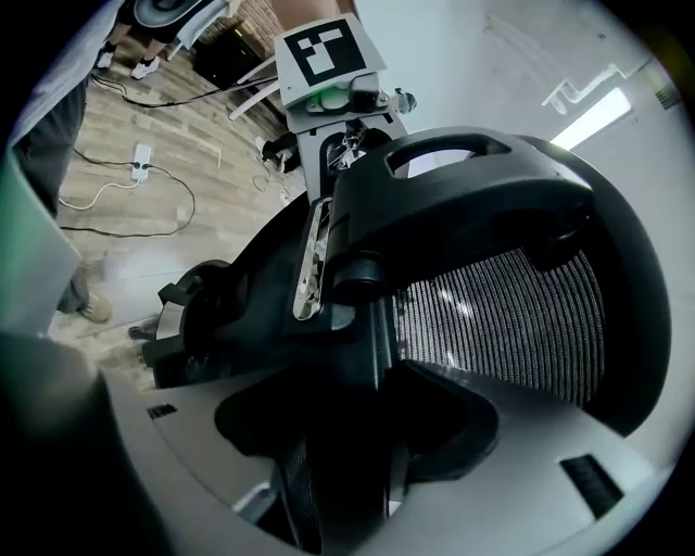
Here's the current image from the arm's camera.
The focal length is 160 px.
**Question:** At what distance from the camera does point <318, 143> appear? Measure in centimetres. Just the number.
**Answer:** 12.1

